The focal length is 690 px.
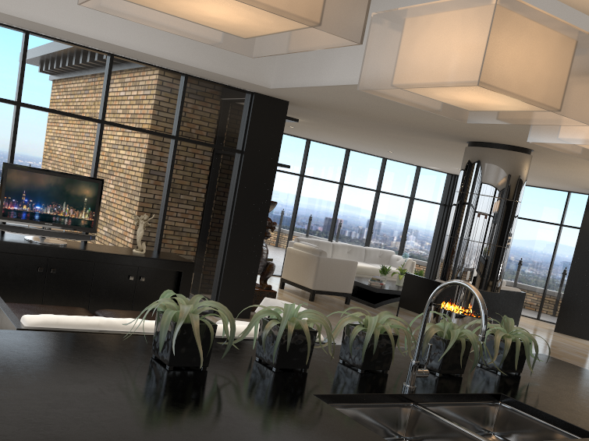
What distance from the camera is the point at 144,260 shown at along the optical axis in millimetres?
7094

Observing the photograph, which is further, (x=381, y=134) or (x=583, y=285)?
(x=583, y=285)

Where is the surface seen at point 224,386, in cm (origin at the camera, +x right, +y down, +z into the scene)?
(-21, 49, 200)

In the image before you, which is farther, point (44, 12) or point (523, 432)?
point (44, 12)

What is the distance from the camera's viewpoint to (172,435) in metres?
1.53

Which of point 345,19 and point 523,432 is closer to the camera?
point 345,19

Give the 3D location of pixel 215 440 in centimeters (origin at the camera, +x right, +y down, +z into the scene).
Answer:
(-18, 51, 155)

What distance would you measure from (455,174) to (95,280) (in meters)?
10.6

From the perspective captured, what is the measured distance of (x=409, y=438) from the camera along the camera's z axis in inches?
90.7

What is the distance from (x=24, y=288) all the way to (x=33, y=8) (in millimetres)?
2561

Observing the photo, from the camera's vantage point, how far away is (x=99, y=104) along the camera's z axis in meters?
7.45

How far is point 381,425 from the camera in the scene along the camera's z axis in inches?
88.9

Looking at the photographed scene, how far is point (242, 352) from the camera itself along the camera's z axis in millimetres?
2447

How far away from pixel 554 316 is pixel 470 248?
6506mm

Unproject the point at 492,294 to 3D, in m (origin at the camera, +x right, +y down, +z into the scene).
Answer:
(3.21, 1.21, 11.17)

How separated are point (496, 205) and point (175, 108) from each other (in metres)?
4.13

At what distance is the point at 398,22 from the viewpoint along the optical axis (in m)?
2.28

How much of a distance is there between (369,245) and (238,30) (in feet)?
42.6

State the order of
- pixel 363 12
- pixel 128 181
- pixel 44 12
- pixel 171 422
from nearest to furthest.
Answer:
1. pixel 171 422
2. pixel 363 12
3. pixel 44 12
4. pixel 128 181

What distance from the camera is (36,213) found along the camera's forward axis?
675cm

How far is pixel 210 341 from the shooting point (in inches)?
84.0

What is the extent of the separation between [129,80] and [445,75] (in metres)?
6.05

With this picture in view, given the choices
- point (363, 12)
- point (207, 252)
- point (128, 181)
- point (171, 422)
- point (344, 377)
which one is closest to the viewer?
point (171, 422)
